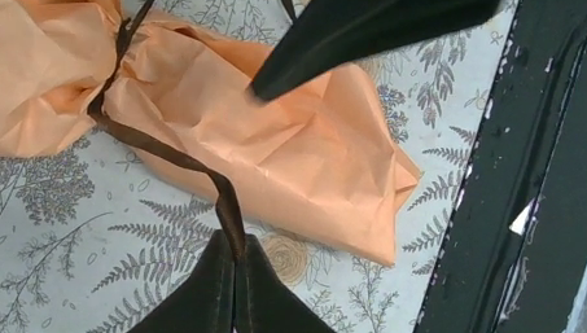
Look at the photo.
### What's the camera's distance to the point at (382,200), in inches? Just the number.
13.4

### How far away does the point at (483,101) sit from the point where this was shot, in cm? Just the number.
42.7

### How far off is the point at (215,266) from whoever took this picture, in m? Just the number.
0.114

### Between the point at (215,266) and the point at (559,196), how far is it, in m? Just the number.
0.395

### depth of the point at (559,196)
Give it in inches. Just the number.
17.4

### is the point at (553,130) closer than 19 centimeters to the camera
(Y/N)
N

